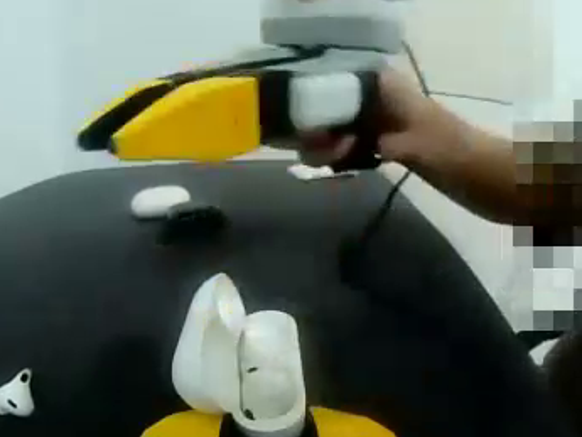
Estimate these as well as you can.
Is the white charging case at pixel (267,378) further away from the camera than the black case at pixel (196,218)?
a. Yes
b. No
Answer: b
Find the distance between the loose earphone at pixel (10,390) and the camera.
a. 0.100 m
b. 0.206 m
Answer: a
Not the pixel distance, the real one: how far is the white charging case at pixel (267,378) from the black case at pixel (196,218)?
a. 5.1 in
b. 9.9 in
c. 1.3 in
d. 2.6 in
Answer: b
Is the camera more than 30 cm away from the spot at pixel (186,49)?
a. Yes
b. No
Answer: a
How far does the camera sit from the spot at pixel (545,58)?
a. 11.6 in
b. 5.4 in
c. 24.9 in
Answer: c
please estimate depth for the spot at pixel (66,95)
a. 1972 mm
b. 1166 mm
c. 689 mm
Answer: c
